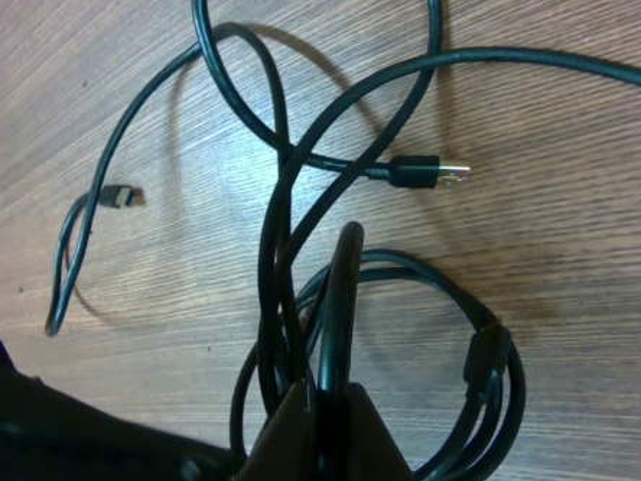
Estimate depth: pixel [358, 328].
about 23.4 cm
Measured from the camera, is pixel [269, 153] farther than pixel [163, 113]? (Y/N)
N
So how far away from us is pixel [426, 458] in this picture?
about 22.3 cm
